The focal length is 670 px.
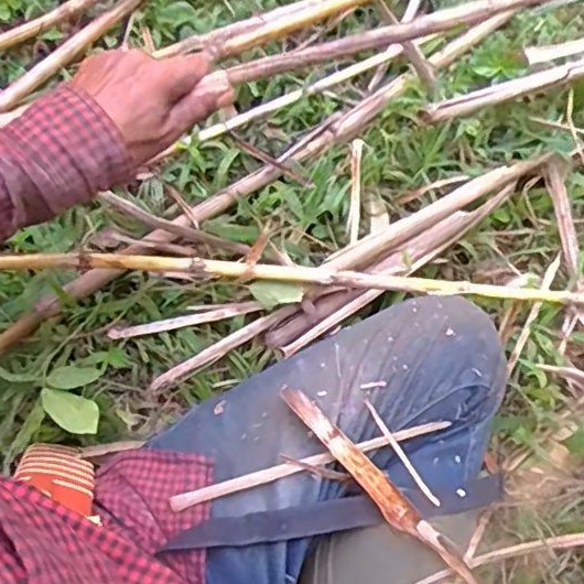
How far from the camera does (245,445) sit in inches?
21.28

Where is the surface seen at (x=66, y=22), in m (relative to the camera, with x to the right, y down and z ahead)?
(-0.223, -0.266, 0.675)

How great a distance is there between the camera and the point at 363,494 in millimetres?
535

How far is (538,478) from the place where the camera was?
1.966ft

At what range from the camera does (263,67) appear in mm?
461

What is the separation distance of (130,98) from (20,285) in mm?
271

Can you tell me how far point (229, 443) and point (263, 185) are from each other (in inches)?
9.93

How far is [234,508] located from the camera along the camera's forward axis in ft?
1.701

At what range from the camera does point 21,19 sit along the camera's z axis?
25.50 inches

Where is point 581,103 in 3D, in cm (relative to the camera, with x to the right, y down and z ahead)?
(29.5, -19.2, 68.5)

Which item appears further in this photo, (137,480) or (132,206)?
(132,206)

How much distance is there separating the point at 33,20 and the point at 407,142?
0.378 metres

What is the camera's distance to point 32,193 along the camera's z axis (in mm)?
419

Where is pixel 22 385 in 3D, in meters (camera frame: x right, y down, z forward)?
(-0.233, 0.080, 0.576)

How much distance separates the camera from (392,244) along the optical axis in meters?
0.611

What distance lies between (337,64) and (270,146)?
119 mm

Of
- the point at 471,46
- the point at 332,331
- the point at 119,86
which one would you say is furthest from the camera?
the point at 471,46

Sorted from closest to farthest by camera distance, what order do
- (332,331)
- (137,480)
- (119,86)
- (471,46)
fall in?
(119,86)
(137,480)
(332,331)
(471,46)

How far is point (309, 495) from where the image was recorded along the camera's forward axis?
52.4cm

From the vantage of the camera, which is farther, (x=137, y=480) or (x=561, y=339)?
(x=561, y=339)

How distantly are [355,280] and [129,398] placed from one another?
0.795 ft

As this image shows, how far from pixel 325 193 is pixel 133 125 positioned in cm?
25.0

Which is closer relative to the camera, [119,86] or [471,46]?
[119,86]
